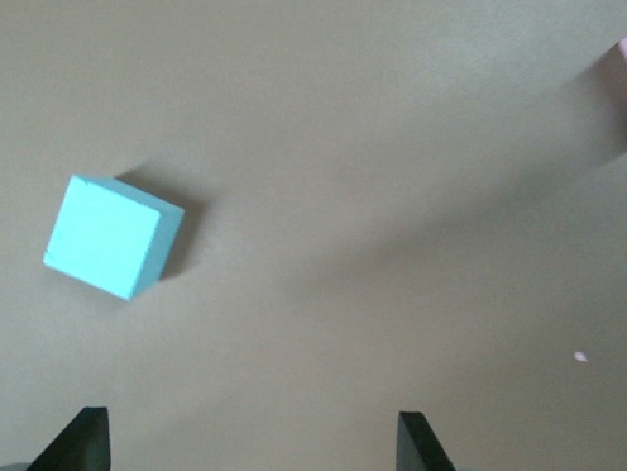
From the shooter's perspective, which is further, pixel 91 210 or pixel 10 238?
pixel 10 238

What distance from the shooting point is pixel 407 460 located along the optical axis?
0.137 meters

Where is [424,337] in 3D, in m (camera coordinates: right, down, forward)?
(0.078, 0.073, 0.352)

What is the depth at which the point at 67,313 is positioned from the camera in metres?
0.343

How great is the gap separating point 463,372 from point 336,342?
0.093 m

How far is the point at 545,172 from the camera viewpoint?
0.350 metres

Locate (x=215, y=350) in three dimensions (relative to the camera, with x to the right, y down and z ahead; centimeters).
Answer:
(-7.1, 8.3, 34.9)

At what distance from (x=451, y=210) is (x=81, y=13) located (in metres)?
0.296

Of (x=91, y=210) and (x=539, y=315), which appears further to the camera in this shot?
(x=539, y=315)

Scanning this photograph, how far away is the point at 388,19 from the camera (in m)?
0.345

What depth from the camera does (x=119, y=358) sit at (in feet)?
1.134

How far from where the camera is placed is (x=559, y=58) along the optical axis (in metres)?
0.349

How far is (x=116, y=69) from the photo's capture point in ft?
1.123

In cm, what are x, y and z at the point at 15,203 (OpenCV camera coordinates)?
(-21.6, -2.4, 34.2)

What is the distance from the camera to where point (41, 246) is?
1.123 ft

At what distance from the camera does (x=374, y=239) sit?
1.146 feet

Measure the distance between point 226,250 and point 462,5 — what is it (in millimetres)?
234

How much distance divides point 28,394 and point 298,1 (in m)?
0.343

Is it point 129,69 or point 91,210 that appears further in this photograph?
point 129,69

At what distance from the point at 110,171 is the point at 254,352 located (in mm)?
166

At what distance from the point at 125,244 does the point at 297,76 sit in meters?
0.166
